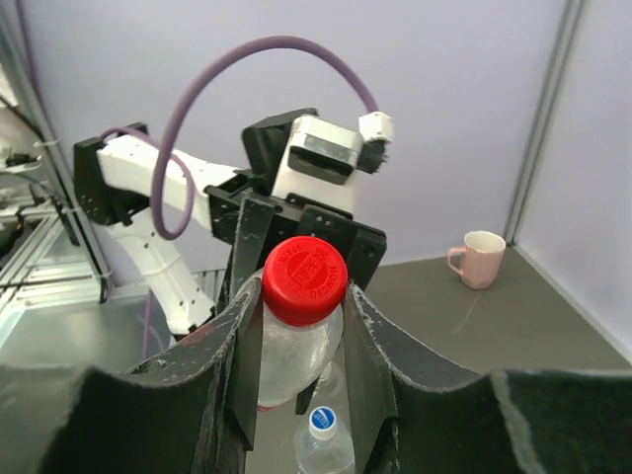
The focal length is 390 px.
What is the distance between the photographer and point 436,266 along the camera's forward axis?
93.8cm

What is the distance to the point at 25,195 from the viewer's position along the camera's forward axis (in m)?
1.279

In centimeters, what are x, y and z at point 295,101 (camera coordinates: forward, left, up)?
(75.7, 3.9, 27.2)

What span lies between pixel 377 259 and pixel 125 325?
726mm

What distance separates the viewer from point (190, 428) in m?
0.054

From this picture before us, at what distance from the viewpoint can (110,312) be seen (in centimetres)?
84.7

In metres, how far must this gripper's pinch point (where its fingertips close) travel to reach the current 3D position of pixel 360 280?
0.119

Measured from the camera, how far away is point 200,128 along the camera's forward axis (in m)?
0.756

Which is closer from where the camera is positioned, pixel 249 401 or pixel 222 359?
pixel 222 359

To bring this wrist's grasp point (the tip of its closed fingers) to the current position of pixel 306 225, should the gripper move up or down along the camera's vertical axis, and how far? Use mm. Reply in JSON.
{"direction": "up", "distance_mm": 30}

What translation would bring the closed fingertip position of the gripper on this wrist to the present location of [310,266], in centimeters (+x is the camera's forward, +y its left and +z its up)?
(-0.4, -0.2, 1.1)

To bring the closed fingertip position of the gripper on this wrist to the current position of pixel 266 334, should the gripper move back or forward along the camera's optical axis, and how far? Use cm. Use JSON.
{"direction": "forward", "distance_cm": 2.3}

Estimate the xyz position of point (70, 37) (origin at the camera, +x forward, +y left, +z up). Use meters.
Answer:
(0.641, 0.411, 0.341)

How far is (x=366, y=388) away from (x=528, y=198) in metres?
1.014

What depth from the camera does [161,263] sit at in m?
0.559

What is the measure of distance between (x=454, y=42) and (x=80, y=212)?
824mm

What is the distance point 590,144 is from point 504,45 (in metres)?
0.260

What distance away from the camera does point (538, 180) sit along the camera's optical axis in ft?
3.005

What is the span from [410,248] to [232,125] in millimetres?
538

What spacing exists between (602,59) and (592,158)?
0.593 ft

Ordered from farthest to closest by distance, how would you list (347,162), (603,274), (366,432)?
1. (603,274)
2. (347,162)
3. (366,432)

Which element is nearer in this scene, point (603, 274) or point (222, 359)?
point (222, 359)

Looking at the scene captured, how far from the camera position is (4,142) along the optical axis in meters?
0.707

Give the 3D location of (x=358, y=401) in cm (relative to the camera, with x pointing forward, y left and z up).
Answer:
(10.7, -1.2, -4.5)

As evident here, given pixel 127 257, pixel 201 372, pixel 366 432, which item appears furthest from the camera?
pixel 127 257

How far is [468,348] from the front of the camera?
2.399ft

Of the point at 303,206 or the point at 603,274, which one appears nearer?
the point at 303,206
